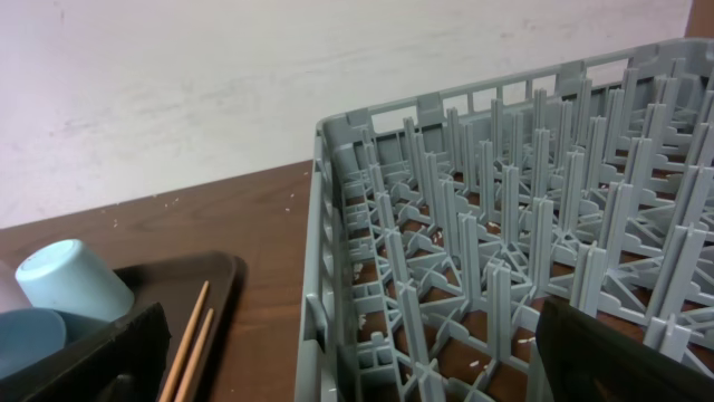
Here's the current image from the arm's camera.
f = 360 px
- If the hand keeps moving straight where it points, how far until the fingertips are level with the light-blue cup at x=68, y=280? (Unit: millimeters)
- 191mm
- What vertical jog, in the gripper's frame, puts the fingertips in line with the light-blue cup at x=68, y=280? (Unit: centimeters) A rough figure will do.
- down: 13cm
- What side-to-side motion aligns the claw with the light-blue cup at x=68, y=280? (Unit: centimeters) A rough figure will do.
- left: 26cm
